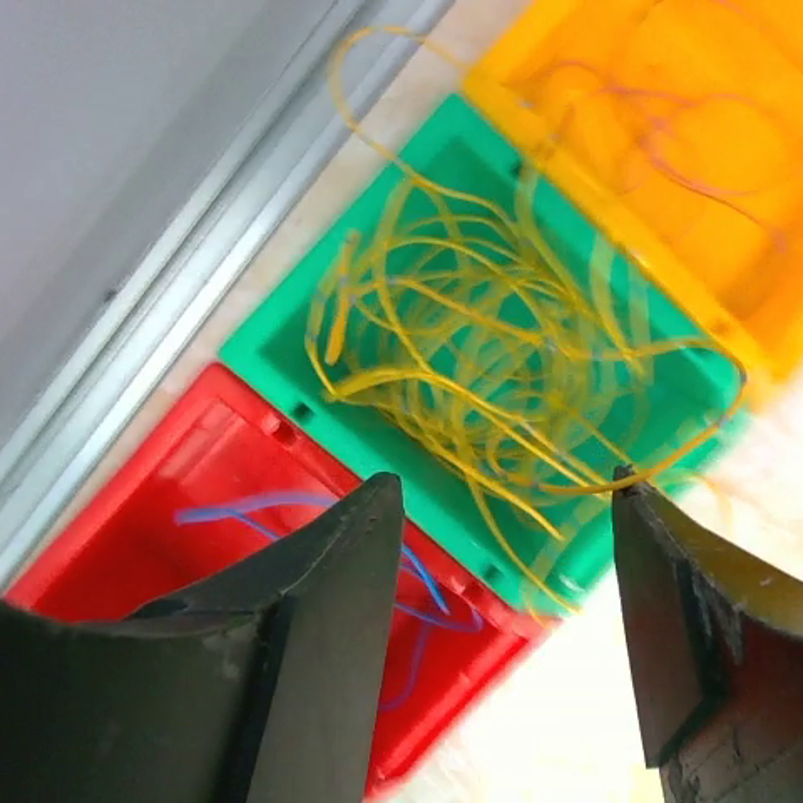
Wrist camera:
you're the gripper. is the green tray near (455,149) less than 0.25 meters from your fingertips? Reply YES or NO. YES
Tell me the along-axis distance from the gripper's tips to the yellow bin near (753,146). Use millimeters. 205 millimeters
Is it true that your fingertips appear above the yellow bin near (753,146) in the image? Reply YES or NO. NO
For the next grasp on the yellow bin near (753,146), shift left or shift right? right
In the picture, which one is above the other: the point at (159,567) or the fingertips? the fingertips
